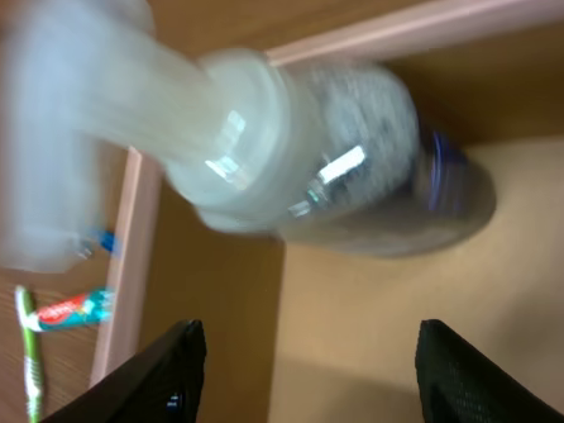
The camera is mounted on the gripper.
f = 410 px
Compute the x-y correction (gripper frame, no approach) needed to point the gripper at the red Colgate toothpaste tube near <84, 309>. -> 179 millimetres to the left, 151 millimetres down.
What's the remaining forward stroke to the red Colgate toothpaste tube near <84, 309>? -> 188 millimetres.
